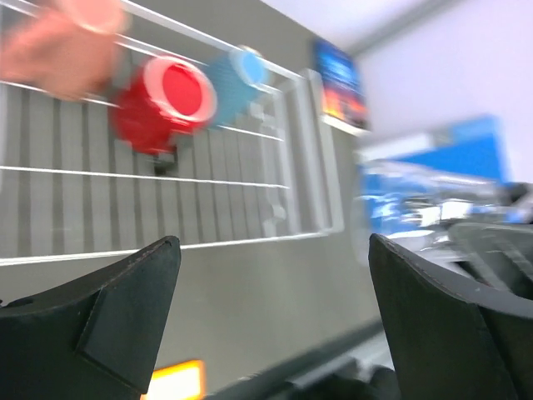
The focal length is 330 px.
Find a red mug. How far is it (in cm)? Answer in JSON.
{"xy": [169, 99], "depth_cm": 32.4}
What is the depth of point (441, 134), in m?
0.708
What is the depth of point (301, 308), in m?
0.579
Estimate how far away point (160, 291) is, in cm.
12.5
